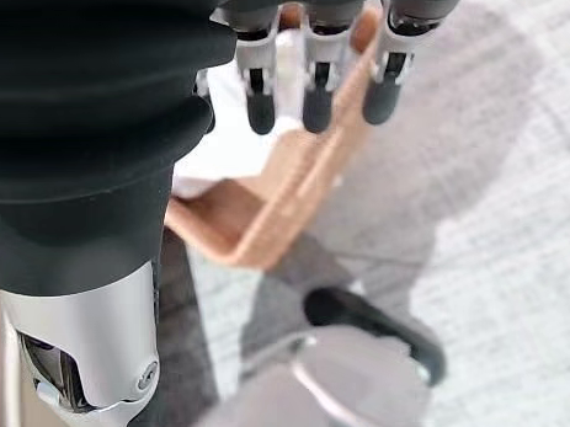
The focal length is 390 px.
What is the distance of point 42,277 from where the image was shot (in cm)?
7.8

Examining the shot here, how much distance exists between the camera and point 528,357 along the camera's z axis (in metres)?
0.492

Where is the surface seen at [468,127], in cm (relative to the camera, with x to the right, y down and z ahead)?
(24.0, -11.3, 53.6)

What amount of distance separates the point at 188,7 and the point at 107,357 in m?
0.083

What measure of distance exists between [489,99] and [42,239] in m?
0.577

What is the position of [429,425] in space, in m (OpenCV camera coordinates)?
(0.185, 0.274, 0.511)

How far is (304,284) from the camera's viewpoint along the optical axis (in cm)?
56.9

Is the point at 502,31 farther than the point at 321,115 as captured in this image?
Yes

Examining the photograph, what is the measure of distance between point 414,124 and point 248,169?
24.1 centimetres

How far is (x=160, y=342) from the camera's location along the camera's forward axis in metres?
0.632

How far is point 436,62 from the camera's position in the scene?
0.557m

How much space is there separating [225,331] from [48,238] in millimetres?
557

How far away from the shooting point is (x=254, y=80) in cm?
17.9

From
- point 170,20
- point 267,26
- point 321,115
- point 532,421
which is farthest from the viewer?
point 532,421

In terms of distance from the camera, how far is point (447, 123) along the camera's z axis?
1.781 feet

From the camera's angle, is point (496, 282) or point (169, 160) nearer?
point (169, 160)

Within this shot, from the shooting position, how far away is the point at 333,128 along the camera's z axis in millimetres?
393

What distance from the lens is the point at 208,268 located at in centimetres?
62.2

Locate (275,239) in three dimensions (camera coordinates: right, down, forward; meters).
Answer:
(-0.011, 0.029, 0.428)

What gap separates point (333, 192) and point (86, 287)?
1.651 feet

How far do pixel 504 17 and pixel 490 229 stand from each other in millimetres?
280

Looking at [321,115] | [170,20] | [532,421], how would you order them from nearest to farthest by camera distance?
1. [170,20]
2. [321,115]
3. [532,421]
